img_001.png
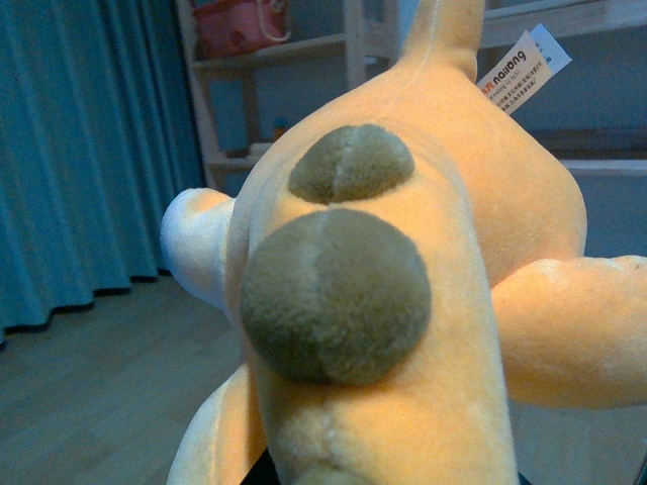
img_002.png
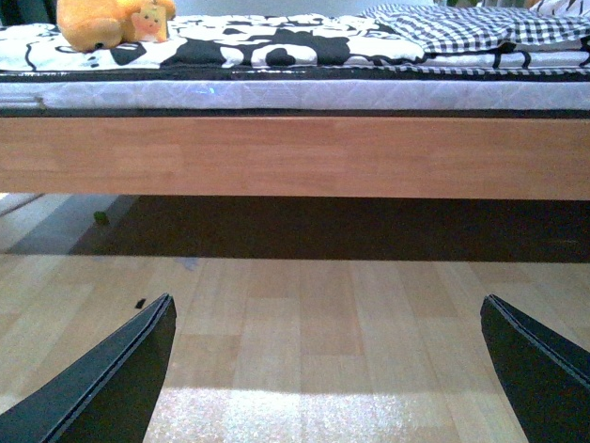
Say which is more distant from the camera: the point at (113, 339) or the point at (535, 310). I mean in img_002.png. I'd go with the point at (535, 310).
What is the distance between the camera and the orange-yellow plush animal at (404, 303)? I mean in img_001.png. Estimated at 7.7 cm.
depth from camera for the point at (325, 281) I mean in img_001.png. It's roughly 7.7 cm from the lens.
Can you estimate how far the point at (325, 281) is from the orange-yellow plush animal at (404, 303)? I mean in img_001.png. Looks like 1.6 cm.
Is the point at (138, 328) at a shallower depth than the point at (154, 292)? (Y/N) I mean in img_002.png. Y.
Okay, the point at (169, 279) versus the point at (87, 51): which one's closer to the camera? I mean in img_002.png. The point at (87, 51).
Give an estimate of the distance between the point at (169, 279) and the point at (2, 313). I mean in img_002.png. It's about 39.0 cm.
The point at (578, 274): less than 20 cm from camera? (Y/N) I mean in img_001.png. Y.
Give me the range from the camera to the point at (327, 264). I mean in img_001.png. Maybe 7.8 cm.
